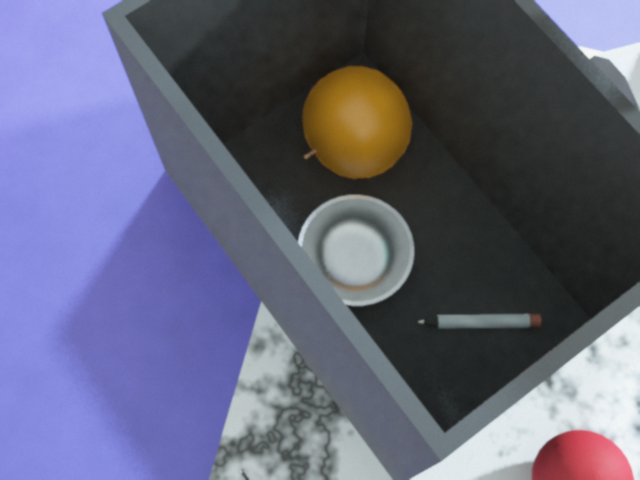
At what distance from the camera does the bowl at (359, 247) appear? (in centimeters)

It's roughly 66.3cm from the lens.

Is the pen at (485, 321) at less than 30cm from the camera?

No.

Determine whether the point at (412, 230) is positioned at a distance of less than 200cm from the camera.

Yes.

